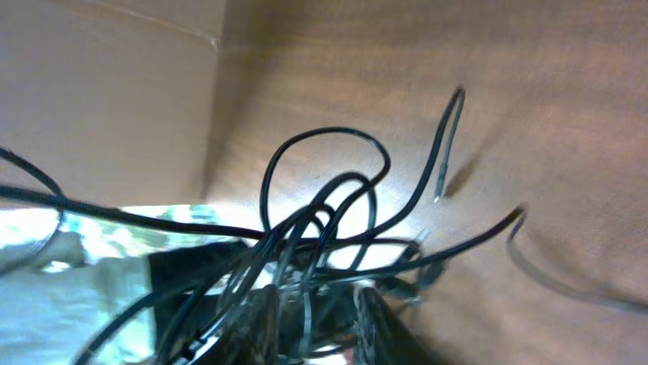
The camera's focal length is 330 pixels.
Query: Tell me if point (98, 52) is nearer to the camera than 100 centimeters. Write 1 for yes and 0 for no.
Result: 1
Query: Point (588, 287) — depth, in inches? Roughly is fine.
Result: Point (588, 287) sits about 10 inches away.
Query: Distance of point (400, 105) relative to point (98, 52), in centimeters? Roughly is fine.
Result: It comes to 61 centimeters.
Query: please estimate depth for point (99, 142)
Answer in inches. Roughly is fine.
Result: Depth: 27 inches.
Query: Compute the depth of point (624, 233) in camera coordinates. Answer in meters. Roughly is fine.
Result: I'd estimate 0.23 meters.
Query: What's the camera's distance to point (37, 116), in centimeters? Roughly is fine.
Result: Estimated at 61 centimeters.
